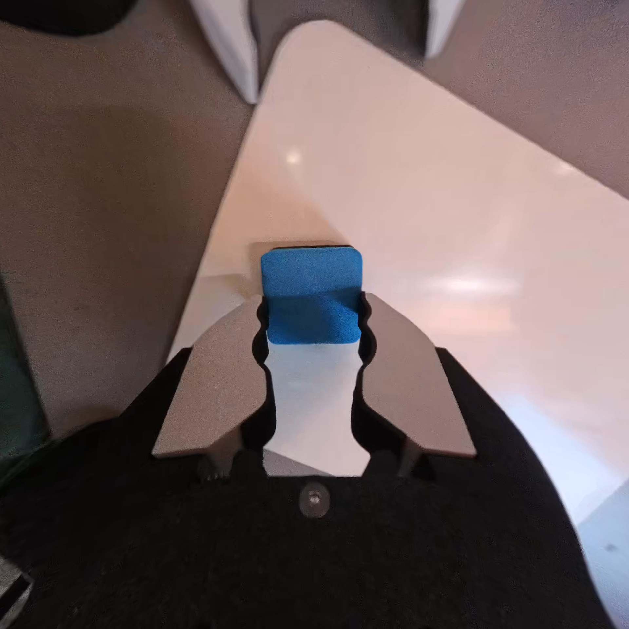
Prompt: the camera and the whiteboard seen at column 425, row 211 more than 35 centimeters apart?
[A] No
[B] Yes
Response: A

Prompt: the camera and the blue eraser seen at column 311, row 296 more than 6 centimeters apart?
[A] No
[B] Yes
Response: B

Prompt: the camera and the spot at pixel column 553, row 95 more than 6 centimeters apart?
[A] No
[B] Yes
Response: B

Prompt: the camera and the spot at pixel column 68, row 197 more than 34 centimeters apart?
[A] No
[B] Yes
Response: A

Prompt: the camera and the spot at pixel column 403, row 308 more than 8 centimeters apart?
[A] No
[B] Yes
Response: B

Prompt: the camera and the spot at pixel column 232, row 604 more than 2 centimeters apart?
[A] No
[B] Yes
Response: B

